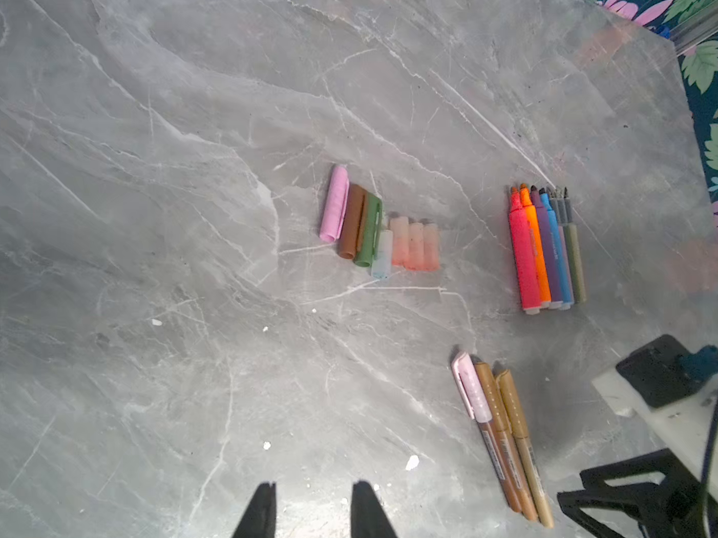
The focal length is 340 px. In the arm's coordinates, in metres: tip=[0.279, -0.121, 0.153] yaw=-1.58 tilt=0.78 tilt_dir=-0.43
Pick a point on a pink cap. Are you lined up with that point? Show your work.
Pink cap: at (334, 212)
Going straight down, the gripper lands at: (230, 441)
Offset right in the image ≈ 0.068 m
Offset up in the image ≈ 0.155 m
Image right, in the arm's axes = (cos(yaw), sin(yaw)) = (cos(-1.58), sin(-1.58)) = (-0.009, -1.000)
Image up, in the arm's axes = (-sin(yaw), cos(yaw)) = (1.000, -0.009)
Move = offset right · image right + offset up · image up = 0.068 · (-0.009, -1.000) + 0.155 · (1.000, -0.009) = (0.154, -0.069) m
Goal = tip + move = (0.279, -0.121) + (0.154, -0.069) = (0.433, -0.190) m
Distance to move = √(0.154² + (-0.069)²) = 0.169 m
Lined up (within 0.02 m)? 0.169 ≥ 0.02, so no
